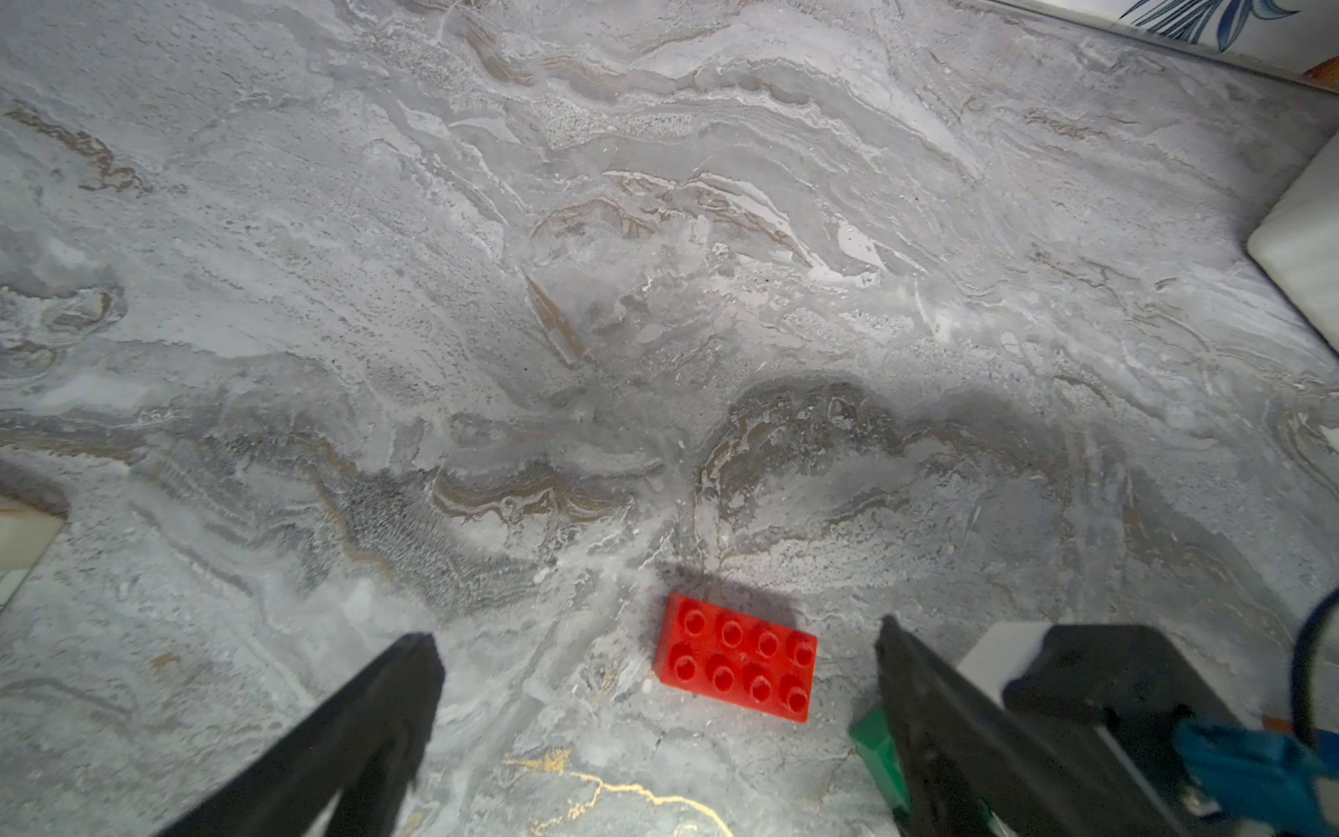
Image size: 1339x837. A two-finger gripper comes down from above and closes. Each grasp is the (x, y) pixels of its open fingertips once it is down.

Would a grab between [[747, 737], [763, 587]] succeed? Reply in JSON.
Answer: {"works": true}

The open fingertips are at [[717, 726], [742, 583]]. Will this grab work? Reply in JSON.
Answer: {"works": true}

